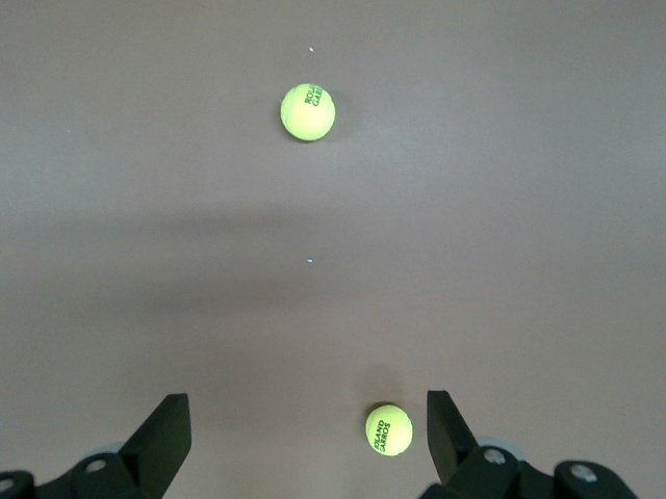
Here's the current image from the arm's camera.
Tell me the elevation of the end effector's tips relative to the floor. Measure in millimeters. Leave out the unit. 416
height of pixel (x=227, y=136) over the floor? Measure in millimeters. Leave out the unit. 0
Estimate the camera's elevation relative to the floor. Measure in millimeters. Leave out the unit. 567
